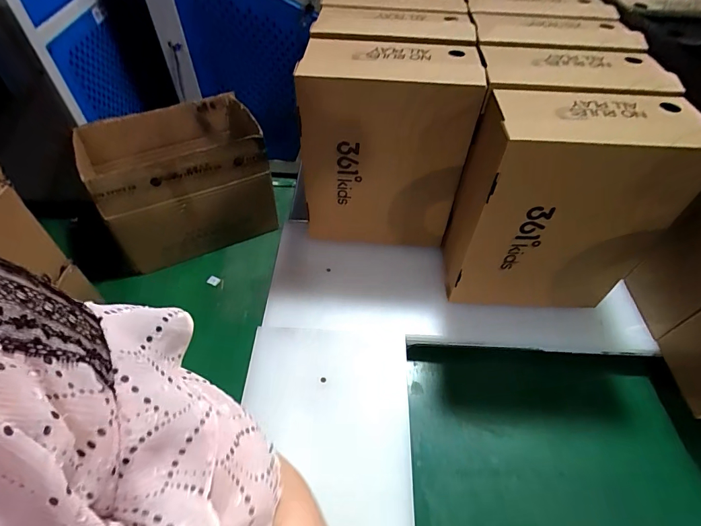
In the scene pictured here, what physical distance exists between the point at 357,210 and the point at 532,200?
29.4cm

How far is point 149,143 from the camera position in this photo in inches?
54.68

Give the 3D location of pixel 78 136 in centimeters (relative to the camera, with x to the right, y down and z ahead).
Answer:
(-95.3, -44.2, 138.8)

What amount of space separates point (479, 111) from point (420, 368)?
15.63 inches

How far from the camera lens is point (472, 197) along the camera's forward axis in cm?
62.1

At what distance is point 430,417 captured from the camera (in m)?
0.60

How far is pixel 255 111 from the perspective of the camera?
5.857ft

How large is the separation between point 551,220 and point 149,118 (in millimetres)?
1379

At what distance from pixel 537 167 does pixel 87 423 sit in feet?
1.54

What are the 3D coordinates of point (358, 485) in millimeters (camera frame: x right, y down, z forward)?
(11, 290, 517)

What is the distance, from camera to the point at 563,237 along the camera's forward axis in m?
0.54

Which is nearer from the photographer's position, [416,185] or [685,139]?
[685,139]

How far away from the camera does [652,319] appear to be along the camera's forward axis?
0.64m

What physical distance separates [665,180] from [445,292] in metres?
0.33

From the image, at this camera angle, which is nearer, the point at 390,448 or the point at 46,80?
the point at 390,448

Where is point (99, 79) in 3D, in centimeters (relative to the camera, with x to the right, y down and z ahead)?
(-90.2, -66.0, 142.2)

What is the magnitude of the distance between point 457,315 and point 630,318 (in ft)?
0.91

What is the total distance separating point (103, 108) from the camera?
4.796 ft

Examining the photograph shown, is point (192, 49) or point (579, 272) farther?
point (192, 49)

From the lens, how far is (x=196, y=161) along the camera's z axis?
131.9 cm

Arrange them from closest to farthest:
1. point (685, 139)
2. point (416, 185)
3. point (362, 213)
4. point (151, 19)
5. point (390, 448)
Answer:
point (685, 139), point (390, 448), point (416, 185), point (362, 213), point (151, 19)

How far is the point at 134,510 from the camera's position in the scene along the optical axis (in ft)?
0.60

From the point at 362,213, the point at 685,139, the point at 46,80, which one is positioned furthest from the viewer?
the point at 46,80
